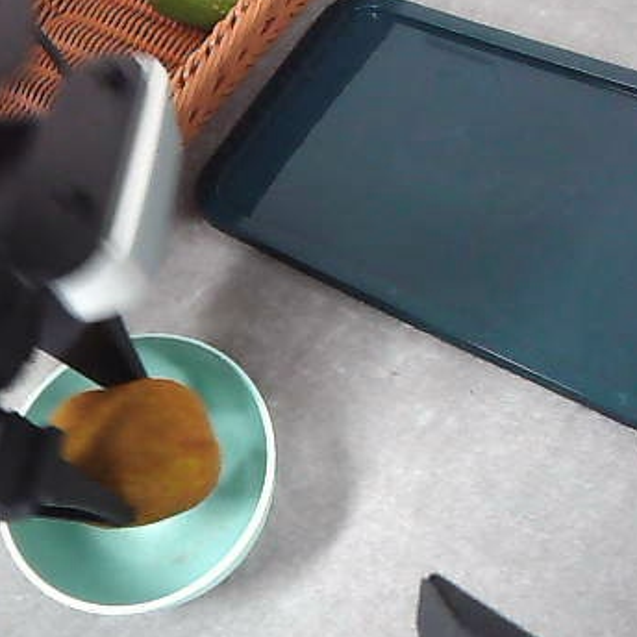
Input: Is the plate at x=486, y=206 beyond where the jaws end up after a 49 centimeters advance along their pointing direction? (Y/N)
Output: N.
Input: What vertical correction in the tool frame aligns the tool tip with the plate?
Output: Moving 1.6 centimeters up aligns it.
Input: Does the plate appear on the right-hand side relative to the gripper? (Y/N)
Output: Y.
